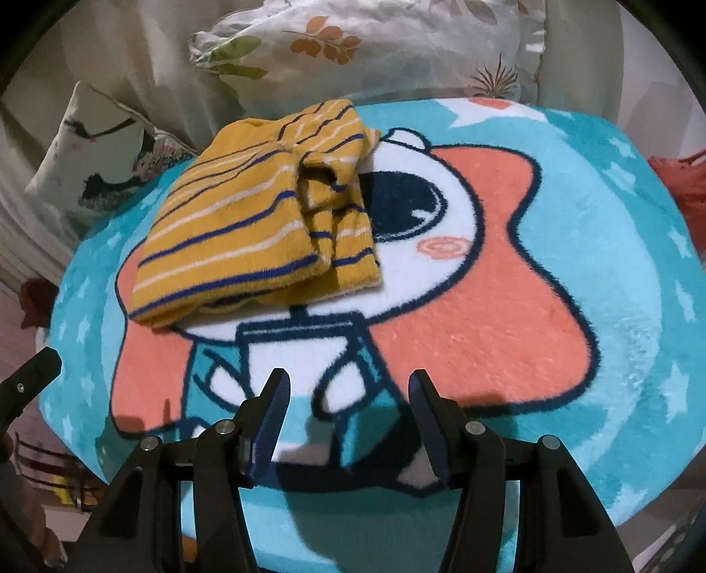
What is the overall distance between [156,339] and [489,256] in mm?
307

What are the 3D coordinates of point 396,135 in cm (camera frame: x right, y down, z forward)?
(5.5, -18.5, 26.0)

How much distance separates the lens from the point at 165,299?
0.587ft

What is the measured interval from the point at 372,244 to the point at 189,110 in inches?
17.51

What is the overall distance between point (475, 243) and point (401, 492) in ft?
0.585

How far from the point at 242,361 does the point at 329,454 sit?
0.093m

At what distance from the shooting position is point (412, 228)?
204mm

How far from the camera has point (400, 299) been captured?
182mm

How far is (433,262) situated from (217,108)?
0.441 meters

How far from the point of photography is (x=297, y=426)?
0.528ft

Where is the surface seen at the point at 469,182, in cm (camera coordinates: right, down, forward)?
(11.1, -10.8, 21.2)

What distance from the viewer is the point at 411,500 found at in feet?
0.412

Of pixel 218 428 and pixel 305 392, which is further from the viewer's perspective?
pixel 305 392

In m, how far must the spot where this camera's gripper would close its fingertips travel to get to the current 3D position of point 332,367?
0.045

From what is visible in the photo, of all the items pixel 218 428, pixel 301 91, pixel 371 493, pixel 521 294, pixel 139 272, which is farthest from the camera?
pixel 301 91

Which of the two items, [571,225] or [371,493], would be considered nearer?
[371,493]

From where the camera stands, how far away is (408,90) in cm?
28.1

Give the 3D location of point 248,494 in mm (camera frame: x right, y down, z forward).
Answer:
(-69, 136, 145)

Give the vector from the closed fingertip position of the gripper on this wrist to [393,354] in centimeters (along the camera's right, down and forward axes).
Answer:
(2.8, -0.2, 3.8)

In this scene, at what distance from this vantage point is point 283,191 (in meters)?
0.156

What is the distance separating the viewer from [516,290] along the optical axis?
0.165 metres

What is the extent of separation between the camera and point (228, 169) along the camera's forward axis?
0.211 meters

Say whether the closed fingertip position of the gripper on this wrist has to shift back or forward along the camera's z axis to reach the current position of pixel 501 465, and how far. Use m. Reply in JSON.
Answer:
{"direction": "back", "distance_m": 0.074}

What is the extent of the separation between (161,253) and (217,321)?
0.078 m

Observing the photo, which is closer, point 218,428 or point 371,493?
point 218,428

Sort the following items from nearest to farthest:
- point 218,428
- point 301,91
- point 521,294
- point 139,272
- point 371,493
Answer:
1. point 218,428
2. point 371,493
3. point 521,294
4. point 139,272
5. point 301,91

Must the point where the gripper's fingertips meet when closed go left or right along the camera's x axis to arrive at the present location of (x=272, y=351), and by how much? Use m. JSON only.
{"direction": "left", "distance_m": 0.055}
